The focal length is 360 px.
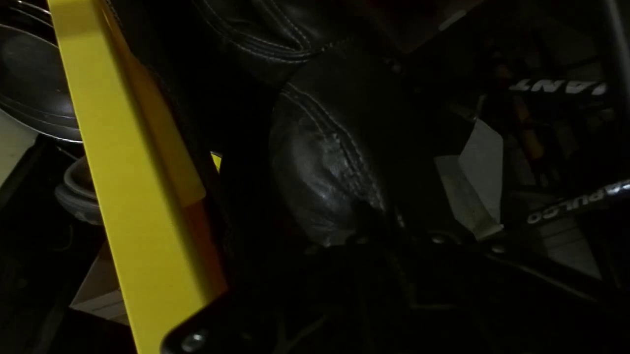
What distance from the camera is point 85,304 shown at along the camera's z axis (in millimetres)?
1197

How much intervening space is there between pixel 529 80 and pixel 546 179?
232mm

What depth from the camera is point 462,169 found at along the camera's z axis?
63.4 cm

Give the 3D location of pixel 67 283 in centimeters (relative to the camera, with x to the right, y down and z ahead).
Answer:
(-106.6, 44.8, 154.6)

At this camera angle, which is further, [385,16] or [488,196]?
[385,16]

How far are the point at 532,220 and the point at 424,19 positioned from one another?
0.451m

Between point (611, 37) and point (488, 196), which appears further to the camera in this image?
point (488, 196)

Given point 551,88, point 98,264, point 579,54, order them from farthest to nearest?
point 98,264, point 579,54, point 551,88

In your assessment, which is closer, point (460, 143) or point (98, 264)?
point (460, 143)

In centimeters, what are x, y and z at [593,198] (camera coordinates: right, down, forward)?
(39.5, 2.8, 51.7)

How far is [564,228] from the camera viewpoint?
1129 mm

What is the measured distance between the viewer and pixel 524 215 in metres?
0.579

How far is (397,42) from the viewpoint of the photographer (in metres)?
0.773

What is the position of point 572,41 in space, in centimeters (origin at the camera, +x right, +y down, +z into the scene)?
(70.5, -38.2, 100.1)

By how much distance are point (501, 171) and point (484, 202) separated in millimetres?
89

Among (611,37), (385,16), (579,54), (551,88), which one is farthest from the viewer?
(579,54)

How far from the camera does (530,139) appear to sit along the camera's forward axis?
30.89 inches

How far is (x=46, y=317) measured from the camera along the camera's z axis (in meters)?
1.483

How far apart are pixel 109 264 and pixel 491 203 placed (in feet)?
4.163

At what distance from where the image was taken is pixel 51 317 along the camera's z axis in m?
1.478

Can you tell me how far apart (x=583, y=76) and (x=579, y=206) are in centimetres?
61.1

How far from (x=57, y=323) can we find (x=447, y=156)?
64.31 inches

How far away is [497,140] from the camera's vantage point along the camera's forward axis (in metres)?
0.690
